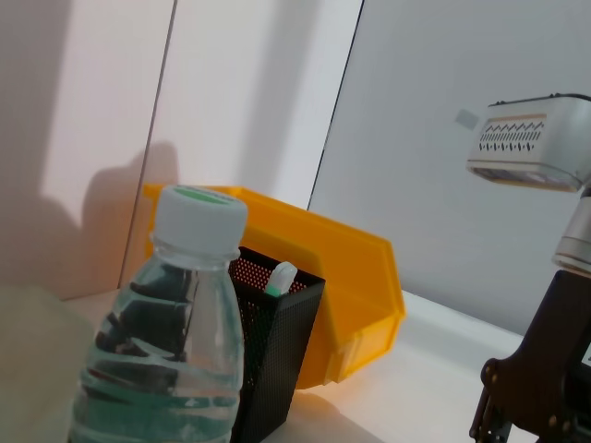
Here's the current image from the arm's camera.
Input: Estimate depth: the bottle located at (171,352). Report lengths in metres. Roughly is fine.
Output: Relative to the camera, the bottle located at (171,352) sits at a depth of 0.19 metres.
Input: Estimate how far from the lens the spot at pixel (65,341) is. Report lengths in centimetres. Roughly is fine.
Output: The camera sees the spot at pixel (65,341) at a depth of 35 centimetres.
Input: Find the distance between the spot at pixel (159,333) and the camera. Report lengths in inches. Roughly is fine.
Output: Relative to the camera, the spot at pixel (159,333) sits at a depth of 8 inches.
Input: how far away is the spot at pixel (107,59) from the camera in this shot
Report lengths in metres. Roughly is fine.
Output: The camera is separated from the spot at pixel (107,59) by 0.45 metres.
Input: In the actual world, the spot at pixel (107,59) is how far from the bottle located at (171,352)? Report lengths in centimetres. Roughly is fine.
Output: In the real scene, the spot at pixel (107,59) and the bottle located at (171,352) are separated by 33 centimetres, point to point.
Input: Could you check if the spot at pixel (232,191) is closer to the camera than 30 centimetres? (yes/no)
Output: No
